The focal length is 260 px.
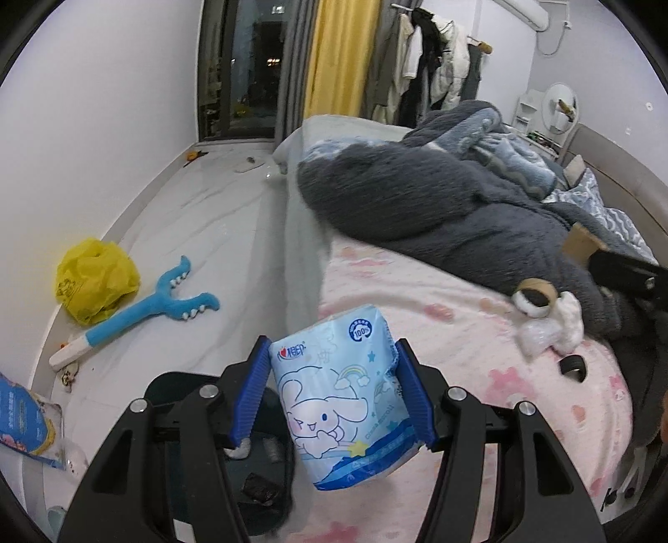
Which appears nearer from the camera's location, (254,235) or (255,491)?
(255,491)

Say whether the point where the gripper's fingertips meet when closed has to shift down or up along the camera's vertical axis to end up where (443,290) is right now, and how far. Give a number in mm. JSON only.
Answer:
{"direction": "up", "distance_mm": 22}

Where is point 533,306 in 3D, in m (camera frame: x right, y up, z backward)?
(0.238, -0.035, -0.235)

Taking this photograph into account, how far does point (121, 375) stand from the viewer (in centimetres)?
49.9

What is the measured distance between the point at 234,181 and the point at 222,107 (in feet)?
3.140

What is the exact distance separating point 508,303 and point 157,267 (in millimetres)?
1031

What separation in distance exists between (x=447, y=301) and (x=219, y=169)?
169.6cm

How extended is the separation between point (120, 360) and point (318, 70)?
190.7 cm

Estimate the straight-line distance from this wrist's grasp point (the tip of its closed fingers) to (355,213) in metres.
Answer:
0.178

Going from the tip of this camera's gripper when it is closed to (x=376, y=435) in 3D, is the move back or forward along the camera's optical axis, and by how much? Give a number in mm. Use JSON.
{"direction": "back", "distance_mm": 42}

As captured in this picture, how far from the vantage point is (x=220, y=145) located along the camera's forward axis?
1.783 meters

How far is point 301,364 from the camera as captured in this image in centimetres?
10.3

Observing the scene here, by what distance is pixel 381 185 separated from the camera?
248mm

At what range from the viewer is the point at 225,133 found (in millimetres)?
1830

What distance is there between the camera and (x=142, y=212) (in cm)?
106.3

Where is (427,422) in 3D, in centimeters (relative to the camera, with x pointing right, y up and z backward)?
(2.9, -4.5, -6.6)

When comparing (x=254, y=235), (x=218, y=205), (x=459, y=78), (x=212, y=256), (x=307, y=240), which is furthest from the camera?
(x=459, y=78)

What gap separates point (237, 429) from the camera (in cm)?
6.4

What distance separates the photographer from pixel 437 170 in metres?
0.247

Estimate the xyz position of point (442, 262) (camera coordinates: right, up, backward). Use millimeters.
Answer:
(122, 17, -268)

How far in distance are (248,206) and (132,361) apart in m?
0.873

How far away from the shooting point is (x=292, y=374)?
102 millimetres

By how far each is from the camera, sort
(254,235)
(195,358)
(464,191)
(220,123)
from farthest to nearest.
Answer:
(220,123), (254,235), (195,358), (464,191)

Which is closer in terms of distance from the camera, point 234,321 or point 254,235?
point 234,321

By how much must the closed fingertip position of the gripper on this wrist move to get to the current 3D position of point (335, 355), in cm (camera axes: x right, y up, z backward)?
(0.2, 0.2, 2.6)

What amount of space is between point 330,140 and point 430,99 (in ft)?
6.007
